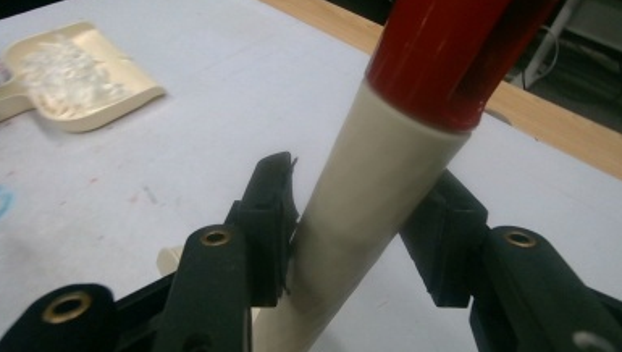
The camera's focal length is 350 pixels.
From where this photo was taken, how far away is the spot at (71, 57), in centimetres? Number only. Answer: 37.6
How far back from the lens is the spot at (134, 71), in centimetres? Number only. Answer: 38.8
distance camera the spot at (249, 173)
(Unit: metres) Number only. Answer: 0.303
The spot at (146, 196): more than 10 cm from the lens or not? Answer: Yes
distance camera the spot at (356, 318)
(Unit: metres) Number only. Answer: 0.229
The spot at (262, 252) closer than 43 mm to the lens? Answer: No
